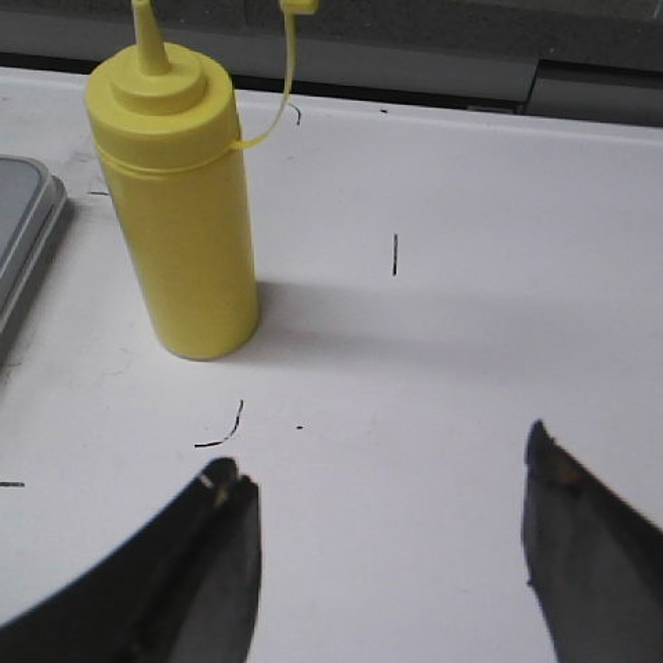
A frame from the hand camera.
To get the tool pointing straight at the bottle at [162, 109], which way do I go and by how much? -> left 8.9 centimetres and up 5.2 centimetres
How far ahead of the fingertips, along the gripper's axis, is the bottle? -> 18.6 centimetres
